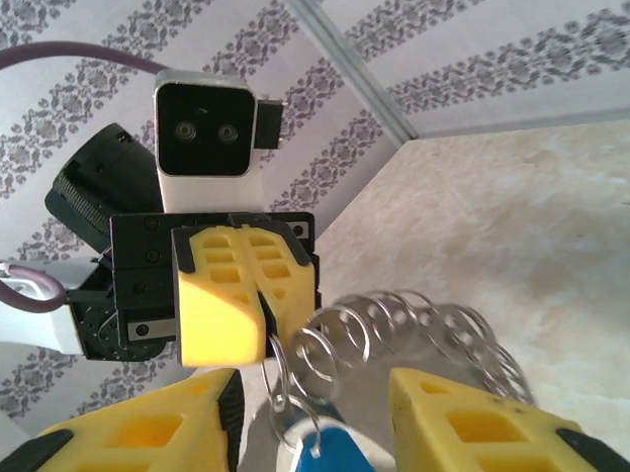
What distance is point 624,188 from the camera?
1.172 ft

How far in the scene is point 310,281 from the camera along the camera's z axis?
14.9cm

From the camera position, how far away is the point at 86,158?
0.742 ft

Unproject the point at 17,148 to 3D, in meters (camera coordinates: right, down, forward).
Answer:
(-0.492, -0.146, 0.648)

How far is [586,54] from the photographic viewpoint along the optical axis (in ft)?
1.436

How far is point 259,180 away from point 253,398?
43.1 cm

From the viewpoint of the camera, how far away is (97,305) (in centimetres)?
26.6

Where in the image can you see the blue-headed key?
(316, 458)

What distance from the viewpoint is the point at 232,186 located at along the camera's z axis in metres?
0.194

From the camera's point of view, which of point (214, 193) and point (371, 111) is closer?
point (214, 193)

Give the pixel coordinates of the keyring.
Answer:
(393,328)

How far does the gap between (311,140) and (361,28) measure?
223 mm

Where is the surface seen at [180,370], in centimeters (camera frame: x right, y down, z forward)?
(-27.1, 27.1, 79.6)

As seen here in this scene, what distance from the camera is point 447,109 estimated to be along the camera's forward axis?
0.702 m

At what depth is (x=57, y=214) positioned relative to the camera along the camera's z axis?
0.826 feet

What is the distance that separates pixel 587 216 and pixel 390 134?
1.763 ft

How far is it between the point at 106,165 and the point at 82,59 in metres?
0.564

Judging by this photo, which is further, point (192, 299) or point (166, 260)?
point (166, 260)

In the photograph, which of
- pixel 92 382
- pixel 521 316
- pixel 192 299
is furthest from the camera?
pixel 92 382
